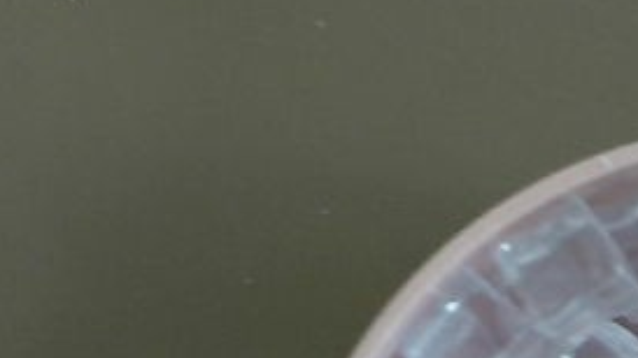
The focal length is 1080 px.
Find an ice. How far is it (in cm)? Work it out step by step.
Location: (562, 266)
Edge pixels: (525, 306), (613, 244)
Span in pixels = sqrt((613 - 525)^2 + (306 - 244)^2) = 108 px
Physical span ≈ 2.4 cm
Distance = focal length * physical span / span in pixels = 1080 * 2.4 / 108 = 24.0 cm
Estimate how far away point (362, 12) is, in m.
0.313
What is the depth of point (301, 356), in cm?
30.6
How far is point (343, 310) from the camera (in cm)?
30.7
